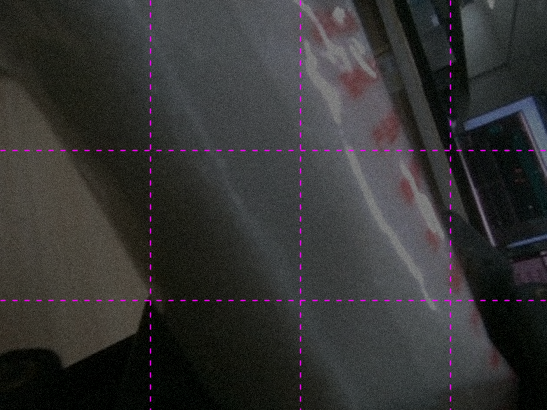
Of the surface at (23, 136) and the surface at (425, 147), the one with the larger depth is the surface at (425, 147).
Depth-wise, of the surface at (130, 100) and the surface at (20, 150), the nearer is the surface at (130, 100).
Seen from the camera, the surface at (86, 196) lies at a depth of nineteen centimetres.
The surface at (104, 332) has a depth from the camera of eighteen centimetres.
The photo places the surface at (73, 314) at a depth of seventeen centimetres.
